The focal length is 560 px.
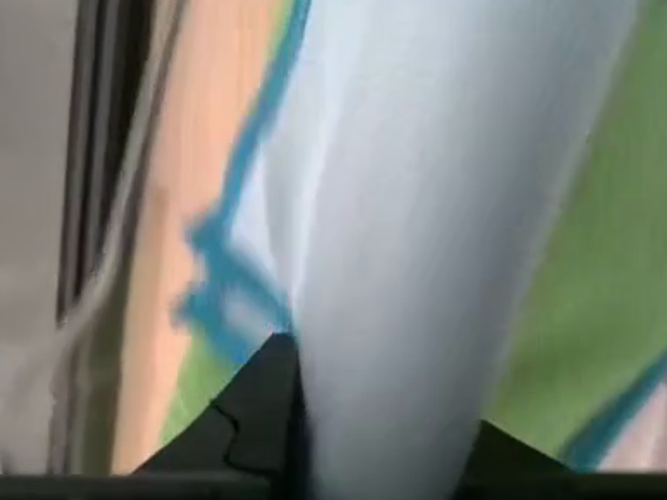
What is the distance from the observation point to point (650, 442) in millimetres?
151

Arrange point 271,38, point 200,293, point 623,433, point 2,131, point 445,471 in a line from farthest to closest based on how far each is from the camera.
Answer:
1. point 2,131
2. point 200,293
3. point 271,38
4. point 623,433
5. point 445,471

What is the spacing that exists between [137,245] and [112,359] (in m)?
0.055

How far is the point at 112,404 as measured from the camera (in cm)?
24.5

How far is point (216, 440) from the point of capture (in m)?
0.063

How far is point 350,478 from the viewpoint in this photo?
0.068 meters

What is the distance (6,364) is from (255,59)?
77.85 inches

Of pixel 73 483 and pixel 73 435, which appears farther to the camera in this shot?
pixel 73 435

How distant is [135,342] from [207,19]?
0.138 meters

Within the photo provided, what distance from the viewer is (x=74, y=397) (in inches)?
9.51

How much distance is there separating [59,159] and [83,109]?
154.1cm

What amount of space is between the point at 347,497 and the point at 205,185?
16.4cm

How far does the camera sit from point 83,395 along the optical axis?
242mm

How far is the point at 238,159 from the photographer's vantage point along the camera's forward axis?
0.201 meters

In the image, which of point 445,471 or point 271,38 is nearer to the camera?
point 445,471

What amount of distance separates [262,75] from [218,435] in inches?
6.14

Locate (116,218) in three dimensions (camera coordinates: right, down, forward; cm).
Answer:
(-9.3, -1.4, 22.9)

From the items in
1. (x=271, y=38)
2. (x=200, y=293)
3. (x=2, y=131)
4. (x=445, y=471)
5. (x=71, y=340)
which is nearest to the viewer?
(x=445, y=471)

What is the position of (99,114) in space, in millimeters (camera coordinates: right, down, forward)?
(-95, -55, 217)

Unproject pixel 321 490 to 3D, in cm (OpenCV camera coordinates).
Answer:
(-0.2, 3.0, 6.9)

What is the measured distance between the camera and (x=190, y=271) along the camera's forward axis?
0.722 ft

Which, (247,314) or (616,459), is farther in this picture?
(247,314)

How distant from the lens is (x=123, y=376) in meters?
0.243
